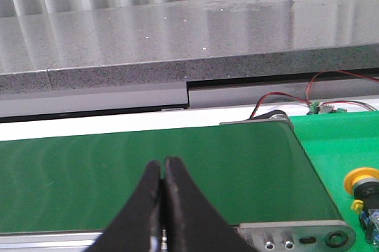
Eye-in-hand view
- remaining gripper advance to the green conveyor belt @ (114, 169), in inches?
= 7.6
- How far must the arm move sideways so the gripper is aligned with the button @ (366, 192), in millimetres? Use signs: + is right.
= 195
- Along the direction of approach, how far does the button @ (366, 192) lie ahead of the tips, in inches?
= 7.3
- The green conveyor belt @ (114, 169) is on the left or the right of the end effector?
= left
